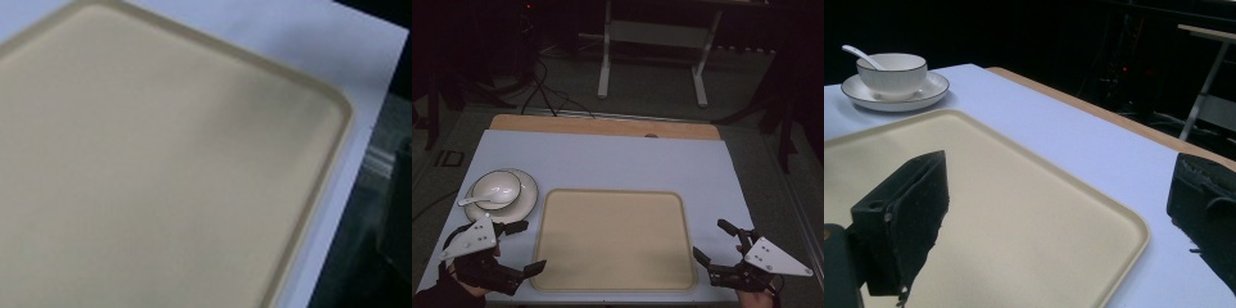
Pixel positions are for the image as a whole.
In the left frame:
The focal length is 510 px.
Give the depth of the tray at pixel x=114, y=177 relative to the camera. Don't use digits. thirty-three centimetres
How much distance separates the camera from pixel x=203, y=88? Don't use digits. forty-two centimetres
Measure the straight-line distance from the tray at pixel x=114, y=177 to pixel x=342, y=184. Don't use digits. sixteen centimetres
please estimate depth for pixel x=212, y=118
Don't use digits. forty centimetres
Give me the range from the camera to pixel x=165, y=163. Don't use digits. thirty-five centimetres
